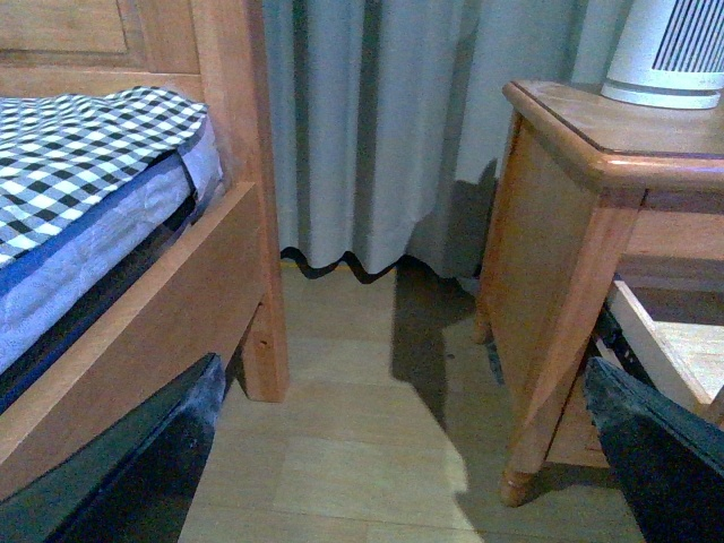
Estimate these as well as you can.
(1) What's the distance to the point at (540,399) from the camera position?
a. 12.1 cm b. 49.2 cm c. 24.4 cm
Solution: b
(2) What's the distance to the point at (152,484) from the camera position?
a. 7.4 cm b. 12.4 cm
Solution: a
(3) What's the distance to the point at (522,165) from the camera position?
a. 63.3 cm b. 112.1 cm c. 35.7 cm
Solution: a
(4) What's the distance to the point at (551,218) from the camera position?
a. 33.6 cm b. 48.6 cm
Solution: b
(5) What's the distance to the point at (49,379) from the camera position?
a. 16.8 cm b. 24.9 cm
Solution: b
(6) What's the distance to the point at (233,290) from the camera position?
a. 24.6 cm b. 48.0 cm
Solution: b
